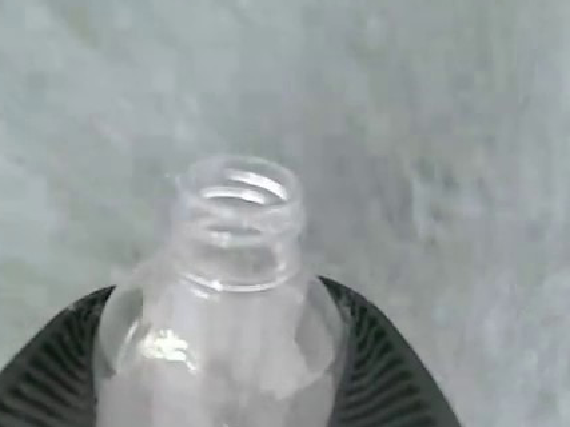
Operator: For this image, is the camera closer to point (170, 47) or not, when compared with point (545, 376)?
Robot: yes
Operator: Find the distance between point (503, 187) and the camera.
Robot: 8.6 in
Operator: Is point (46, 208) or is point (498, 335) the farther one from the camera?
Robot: point (498, 335)
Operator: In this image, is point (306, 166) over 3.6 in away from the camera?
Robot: yes
